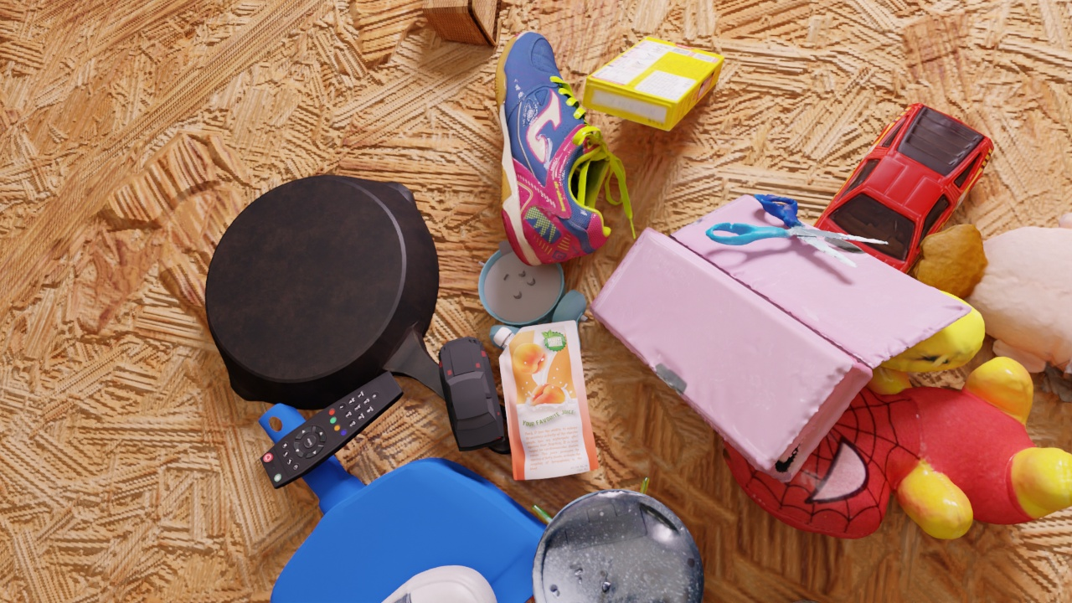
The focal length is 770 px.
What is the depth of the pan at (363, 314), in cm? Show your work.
Edges: (213, 341), (479, 341)
Real span parallel to the image plane ≈ 23.6 cm
Span in pixels = 479 - 213 = 266 px
Depth = focal length · real span / span in pixels = 770 · 23.6 / 266 = 68.3 cm
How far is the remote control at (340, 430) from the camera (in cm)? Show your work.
Edges: (268, 476), (394, 379)
Real span parallel to the image plane ≈ 12.9 cm
Span in pixels = √((394 - 268)² + (476 - 379)²) = 159 px
Depth = focal length · real span / span in pixels = 770 · 12.9 / 159 = 62.5 cm
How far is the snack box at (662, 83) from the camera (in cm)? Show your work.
Edges: (587, 76), (694, 106)
Real span parallel to the image plane ≈ 9.4 cm
Span in pixels = √((694 - 587)² + (106 - 76)²) = 111 px
Depth = focal length · real span / span in pixels = 770 · 9.4 / 111 = 65.2 cm
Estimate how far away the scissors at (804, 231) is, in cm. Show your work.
Edges: (705, 231), (886, 243)
Real span parallel to the image plane ≈ 13.6 cm
Span in pixels = √((886 - 705)² + (243 - 231)²) = 181 px
Depth = focal length · real span / span in pixels = 770 · 13.6 / 181 = 57.9 cm
